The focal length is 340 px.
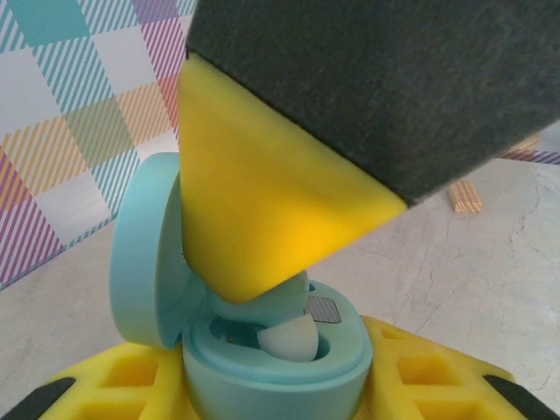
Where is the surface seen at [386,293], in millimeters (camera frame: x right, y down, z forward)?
(113, 83, 347)

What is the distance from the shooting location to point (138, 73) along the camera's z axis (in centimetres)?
57.1

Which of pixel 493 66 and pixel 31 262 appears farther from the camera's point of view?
pixel 31 262

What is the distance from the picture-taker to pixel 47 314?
39.0 centimetres

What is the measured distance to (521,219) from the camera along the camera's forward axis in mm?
413

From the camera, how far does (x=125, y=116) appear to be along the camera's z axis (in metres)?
0.566

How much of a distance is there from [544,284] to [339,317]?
0.355m

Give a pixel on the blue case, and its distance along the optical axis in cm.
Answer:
[276,373], 5.4 cm

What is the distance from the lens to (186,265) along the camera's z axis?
0.066m

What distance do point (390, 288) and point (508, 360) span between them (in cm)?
11.2

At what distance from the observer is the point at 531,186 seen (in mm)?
465

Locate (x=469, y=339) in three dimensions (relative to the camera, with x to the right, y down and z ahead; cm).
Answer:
(16.7, 11.0, 29.2)

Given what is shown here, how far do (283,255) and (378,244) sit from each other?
1.255 feet

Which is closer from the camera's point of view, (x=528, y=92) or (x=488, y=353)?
(x=528, y=92)

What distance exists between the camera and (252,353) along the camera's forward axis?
58 millimetres

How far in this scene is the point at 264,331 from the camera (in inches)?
2.55

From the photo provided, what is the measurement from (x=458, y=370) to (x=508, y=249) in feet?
1.256

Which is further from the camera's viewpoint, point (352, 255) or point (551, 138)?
point (551, 138)
